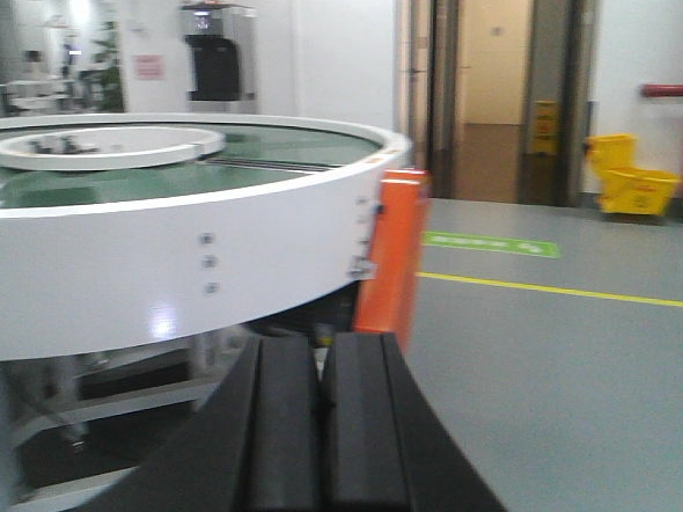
(1) The point at (x=397, y=389) closer than 200 mm to the lens? (yes/no)
Solution: yes
(2) 440 mm — is the conveyor at (x=171, y=267) closer than that to the camera? (yes/no)
Solution: no
(3) Distance of the point at (x=331, y=131) from the lens in mm? Use a full sentence.
Solution: From the lens, the point at (x=331, y=131) is about 2078 mm away.
(4) Find the real distance, not the image one, between the point at (x=674, y=359) and the conveyor at (x=171, y=267). In mm, please. Use a full sentence.
Solution: The point at (x=674, y=359) and the conveyor at (x=171, y=267) sit about 1912 mm from each other.
(5) Depth estimate for the point at (x=674, y=359), please. In mm, please. Use a full sentence.
Solution: The point at (x=674, y=359) has a depth from the camera of 2103 mm.
(6) The point at (x=369, y=166) or the point at (x=105, y=227), which one's closer? Use a full sentence.
Solution: The nearer to the camera, of the point at (x=105, y=227) and the point at (x=369, y=166), is the point at (x=105, y=227).
(7) Work out which of the point at (x=397, y=315) and the point at (x=621, y=322) is closer to the camera. Use a full sentence.
Solution: Comparing the point at (x=397, y=315) and the point at (x=621, y=322), the smaller distance from the camera belongs to the point at (x=397, y=315).
(8) If I drew a straight line from the point at (x=105, y=227) to the point at (x=369, y=166), how long would it be in mm? Use a full sentence.
Solution: The point at (x=105, y=227) and the point at (x=369, y=166) are 551 mm apart.
